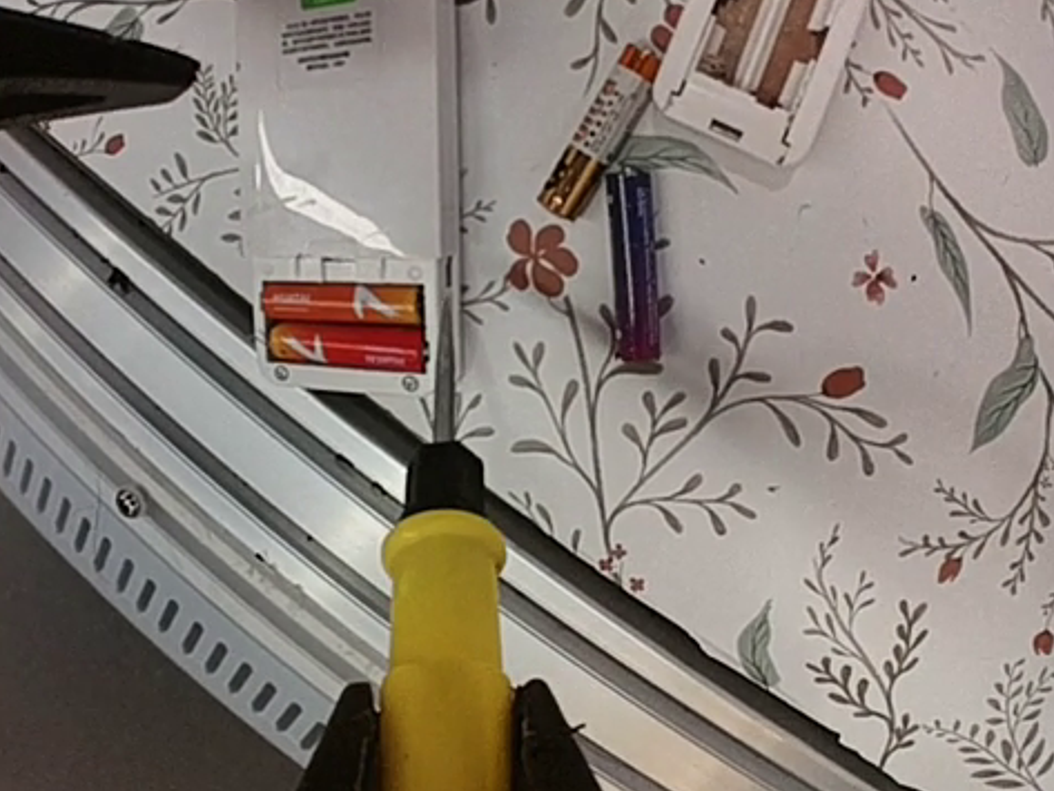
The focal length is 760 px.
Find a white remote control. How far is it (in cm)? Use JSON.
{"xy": [339, 61], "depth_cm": 17.2}
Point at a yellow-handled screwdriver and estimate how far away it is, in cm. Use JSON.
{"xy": [442, 651], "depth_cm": 8.9}
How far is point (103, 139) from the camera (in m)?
0.22
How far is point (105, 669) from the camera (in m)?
0.26
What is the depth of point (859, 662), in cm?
17.1
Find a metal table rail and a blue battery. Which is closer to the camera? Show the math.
Metal table rail: pixel (168, 462), depth ≈ 23.1 cm
Blue battery: pixel (633, 261), depth ≈ 16.6 cm
Compare the depths: 16.6 < 23.1
Answer: blue battery
